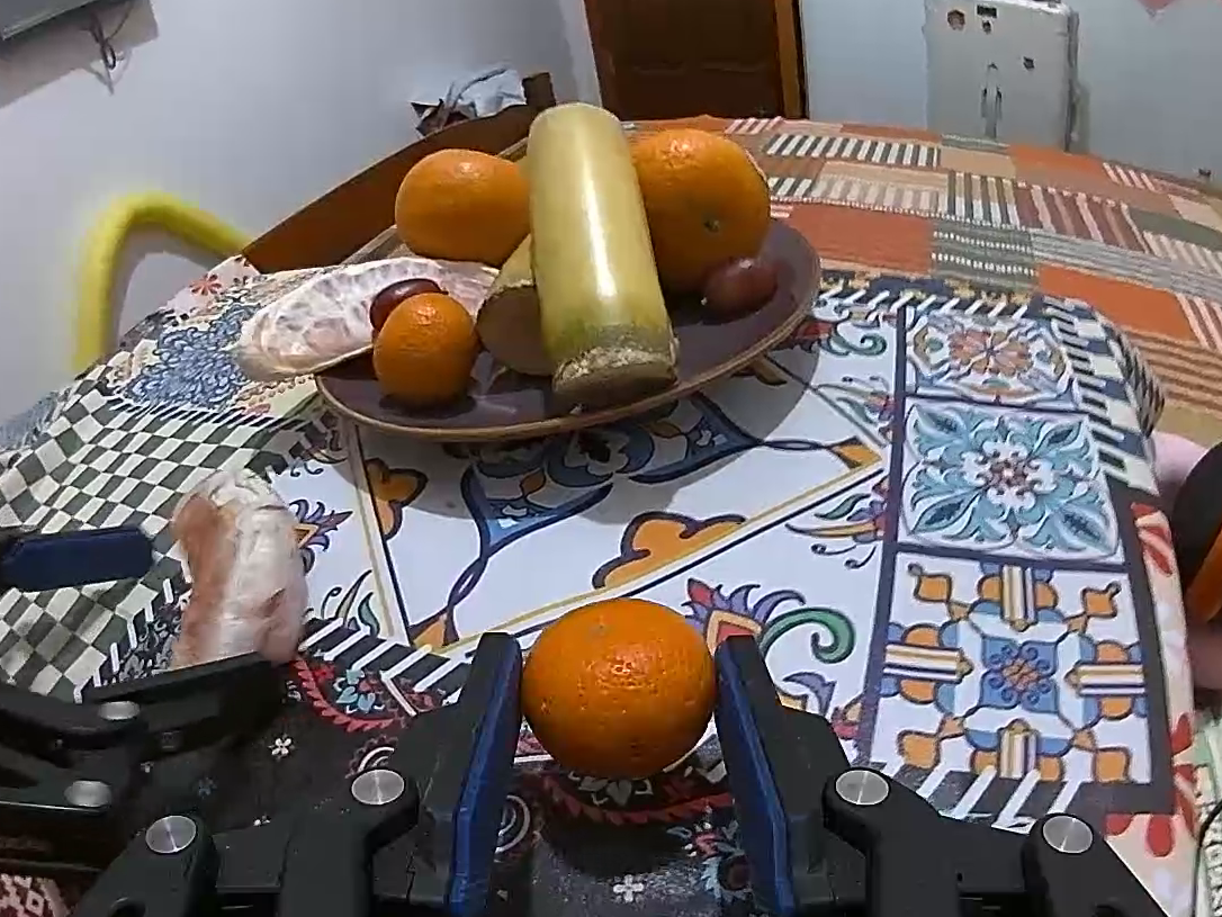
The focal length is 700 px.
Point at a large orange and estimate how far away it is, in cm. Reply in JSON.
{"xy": [616, 689], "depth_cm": 10.5}
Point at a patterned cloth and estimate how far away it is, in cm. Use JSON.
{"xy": [915, 501], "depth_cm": 17.8}
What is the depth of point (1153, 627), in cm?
13.0
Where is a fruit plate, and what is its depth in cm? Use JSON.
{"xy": [509, 405], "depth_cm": 22.4}
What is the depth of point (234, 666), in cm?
14.1
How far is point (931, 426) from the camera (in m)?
0.200
